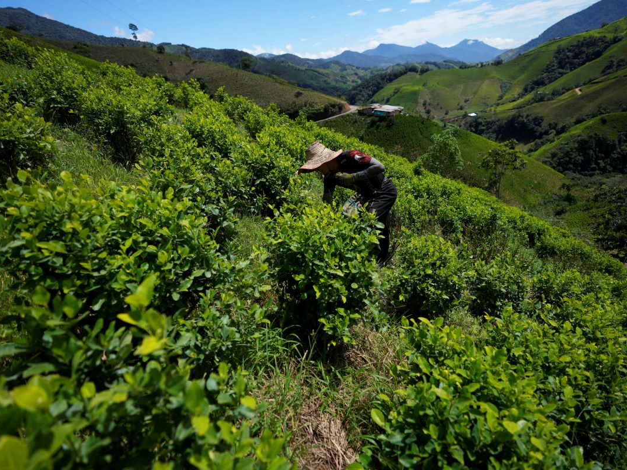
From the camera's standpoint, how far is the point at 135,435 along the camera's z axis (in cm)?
128

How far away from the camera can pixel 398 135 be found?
65.9 m

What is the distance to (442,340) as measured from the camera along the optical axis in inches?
92.0

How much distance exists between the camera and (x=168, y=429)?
1208 millimetres

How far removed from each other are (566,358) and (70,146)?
7993 mm

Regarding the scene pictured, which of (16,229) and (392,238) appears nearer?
(16,229)

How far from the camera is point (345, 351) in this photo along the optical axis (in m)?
3.23

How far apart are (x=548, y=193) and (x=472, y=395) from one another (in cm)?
7353

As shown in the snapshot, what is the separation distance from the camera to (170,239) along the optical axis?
2.18 m

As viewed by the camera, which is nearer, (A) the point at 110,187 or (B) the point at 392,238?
(A) the point at 110,187

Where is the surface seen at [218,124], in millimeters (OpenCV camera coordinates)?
(-2212, -2597, 6987)

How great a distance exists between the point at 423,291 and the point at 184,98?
1465cm

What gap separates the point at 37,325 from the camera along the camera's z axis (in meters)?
1.32

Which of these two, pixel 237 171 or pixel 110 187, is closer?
pixel 110 187

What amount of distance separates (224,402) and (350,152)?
4.27m

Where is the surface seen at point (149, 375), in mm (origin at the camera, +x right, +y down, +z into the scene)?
(-639, 551, 1169)

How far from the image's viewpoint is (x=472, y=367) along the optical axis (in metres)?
2.00

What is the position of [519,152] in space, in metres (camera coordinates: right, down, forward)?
(41.88, -16.77, 58.27)

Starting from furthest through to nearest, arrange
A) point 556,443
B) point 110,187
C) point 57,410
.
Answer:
1. point 110,187
2. point 556,443
3. point 57,410

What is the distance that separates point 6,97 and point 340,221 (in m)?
5.31

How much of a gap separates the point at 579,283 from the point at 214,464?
24.7ft

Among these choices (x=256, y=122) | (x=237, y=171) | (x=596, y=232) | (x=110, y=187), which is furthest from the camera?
(x=596, y=232)

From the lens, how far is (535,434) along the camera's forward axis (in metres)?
1.71
